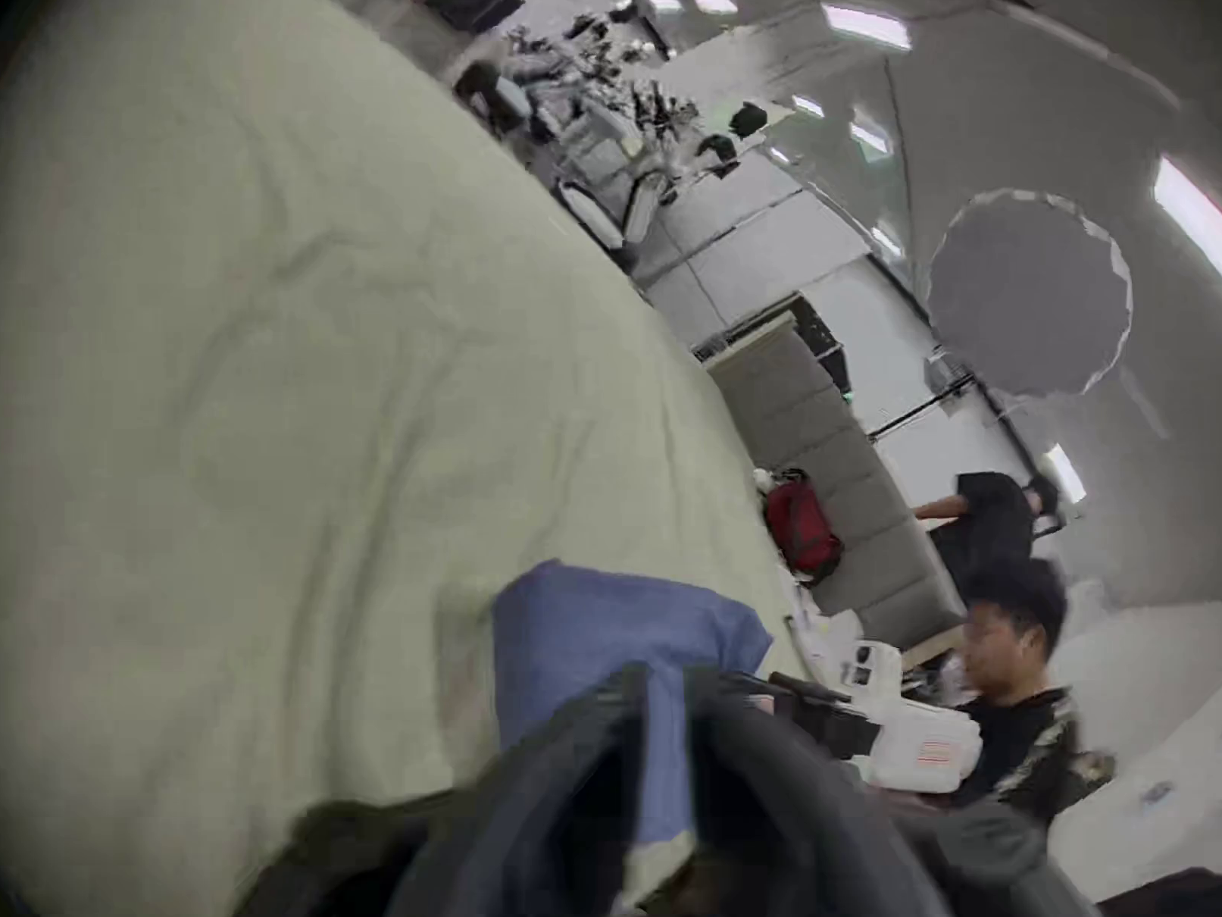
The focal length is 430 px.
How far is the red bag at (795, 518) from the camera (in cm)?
111.0
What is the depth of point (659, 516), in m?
0.453
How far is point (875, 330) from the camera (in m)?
6.544
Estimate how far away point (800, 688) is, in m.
0.271
